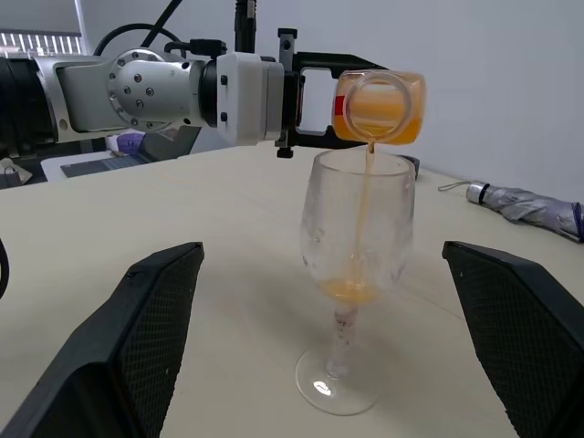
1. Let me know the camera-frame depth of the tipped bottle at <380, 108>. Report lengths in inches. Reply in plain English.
Along the camera's viewing axis, the tipped bottle at <380, 108> is 7.9 inches out.
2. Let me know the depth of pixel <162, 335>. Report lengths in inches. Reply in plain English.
Along the camera's viewing axis, pixel <162, 335> is 2.8 inches out.
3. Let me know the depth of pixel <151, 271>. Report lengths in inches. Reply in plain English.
Along the camera's viewing axis, pixel <151, 271> is 2.9 inches out.
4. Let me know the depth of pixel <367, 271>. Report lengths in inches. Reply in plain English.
Along the camera's viewing axis, pixel <367, 271> is 8.2 inches out.
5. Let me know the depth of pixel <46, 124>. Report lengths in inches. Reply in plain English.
Along the camera's viewing axis, pixel <46, 124> is 9.4 inches out.
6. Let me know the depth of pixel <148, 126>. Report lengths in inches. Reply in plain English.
Along the camera's viewing axis, pixel <148, 126> is 10.0 inches out.
